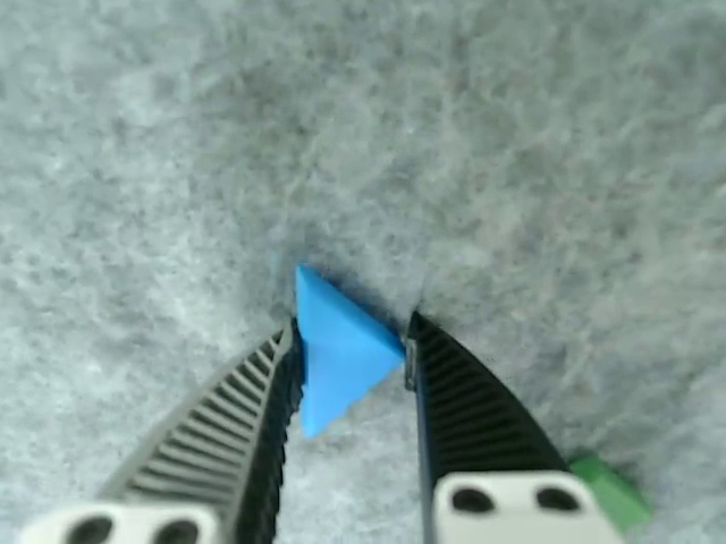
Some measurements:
> What's the front-to-back distance from the small blue triangle at 339,346 to the point at 397,501, relative to the camera (inches)?
2.0 inches
> Range to the point at 655,158 (inches)?
3.9 inches
> What's the depth of the point at 227,34 in this frame (inches)?
3.2 inches
> i need the depth for the point at 605,299
Measure in inches.
4.7 inches
> In three-dimensional space, how far apart are the small blue triangle at 339,346 and the point at 87,253 (inches)?
2.1 inches
